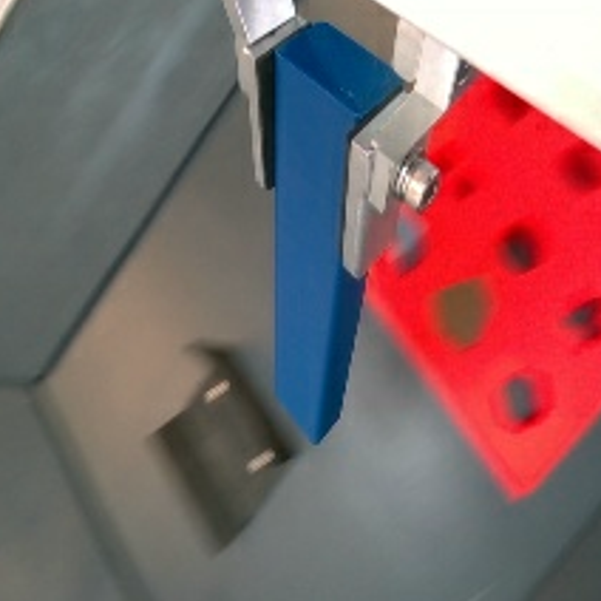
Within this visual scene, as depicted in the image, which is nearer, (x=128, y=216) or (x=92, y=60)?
(x=92, y=60)

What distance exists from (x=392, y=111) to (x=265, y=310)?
0.39m

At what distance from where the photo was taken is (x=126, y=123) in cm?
51.3

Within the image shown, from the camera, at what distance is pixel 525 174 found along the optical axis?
376 millimetres

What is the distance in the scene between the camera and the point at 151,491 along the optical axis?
1.686 feet

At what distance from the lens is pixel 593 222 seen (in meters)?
0.36

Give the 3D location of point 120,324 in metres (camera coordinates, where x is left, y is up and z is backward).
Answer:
(0.225, -0.022, -0.551)

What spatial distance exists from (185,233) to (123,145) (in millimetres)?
105

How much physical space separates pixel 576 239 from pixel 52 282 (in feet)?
1.86

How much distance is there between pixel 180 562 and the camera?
49.3cm

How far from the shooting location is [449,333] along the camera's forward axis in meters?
0.34

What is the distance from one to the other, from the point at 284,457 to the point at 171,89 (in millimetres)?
340

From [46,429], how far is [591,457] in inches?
23.56

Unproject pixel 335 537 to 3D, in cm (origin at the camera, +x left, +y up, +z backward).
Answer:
(-3.5, -17.7, -44.4)

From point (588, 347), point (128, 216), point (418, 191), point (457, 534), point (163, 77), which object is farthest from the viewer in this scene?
point (128, 216)

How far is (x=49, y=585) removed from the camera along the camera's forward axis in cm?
48.0

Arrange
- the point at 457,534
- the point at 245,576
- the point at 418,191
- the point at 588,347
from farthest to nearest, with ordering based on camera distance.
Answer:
1. the point at 245,576
2. the point at 457,534
3. the point at 588,347
4. the point at 418,191

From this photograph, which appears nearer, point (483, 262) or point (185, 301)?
point (483, 262)

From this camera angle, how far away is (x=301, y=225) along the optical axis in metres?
0.15

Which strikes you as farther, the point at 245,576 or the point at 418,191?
the point at 245,576

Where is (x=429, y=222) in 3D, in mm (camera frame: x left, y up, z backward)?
(-116, 53, -398)

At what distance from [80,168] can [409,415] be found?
1.392 feet

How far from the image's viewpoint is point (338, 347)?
18.6 centimetres
